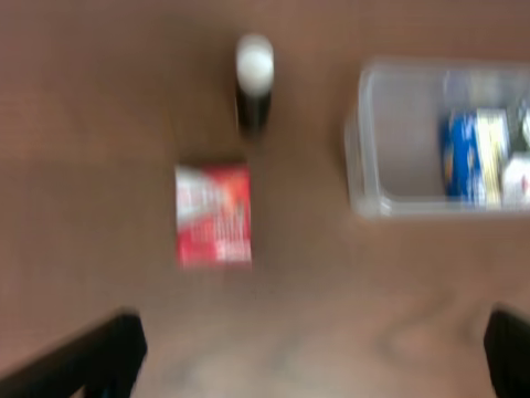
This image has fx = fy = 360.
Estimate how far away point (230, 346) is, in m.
0.347
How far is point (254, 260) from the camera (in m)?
0.366
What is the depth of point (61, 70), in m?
0.366
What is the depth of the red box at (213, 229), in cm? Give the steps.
True span ≈ 9.1 cm
Opposite edges: (212, 167), (214, 265)
Span in the image = √((214 − 212)² + (265 − 167)²) = 98 px
Distance = focal length × true span ÷ span in the image = 360 × 9.1 ÷ 98 = 33.4 cm
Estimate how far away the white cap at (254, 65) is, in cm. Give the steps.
True span ≈ 2.9 cm
Opposite edges: (236, 65), (273, 65)
Span in the image = 273 − 236 = 37 px
Distance = focal length × true span ÷ span in the image = 360 × 2.9 ÷ 37 = 28.2 cm
